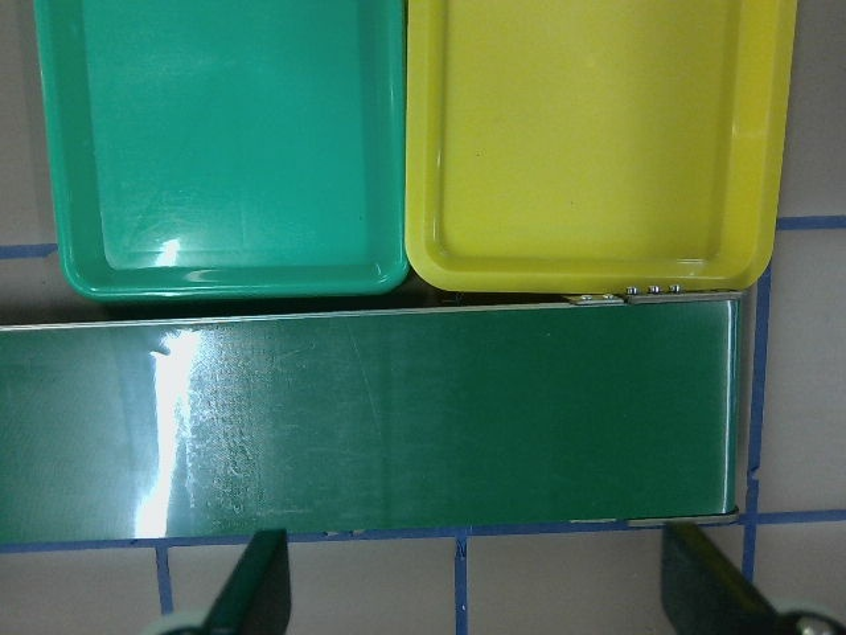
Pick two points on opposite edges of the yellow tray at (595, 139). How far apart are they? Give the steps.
True size ≈ 26.1 cm
Edges: (407, 146), (781, 146)
Size in pixels = 781 − 407 = 374 px
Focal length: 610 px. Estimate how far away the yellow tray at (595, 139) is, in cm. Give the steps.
Distance from the camera = focal length × true size / size in pixels = 610 × 26.1 / 374 = 42.6 cm
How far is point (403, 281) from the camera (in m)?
0.47
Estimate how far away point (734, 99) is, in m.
0.45
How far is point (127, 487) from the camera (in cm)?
42.0
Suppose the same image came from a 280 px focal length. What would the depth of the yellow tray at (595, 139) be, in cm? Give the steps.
Distance from the camera = focal length × true size / size in pixels = 280 × 26.1 / 374 = 19.5 cm
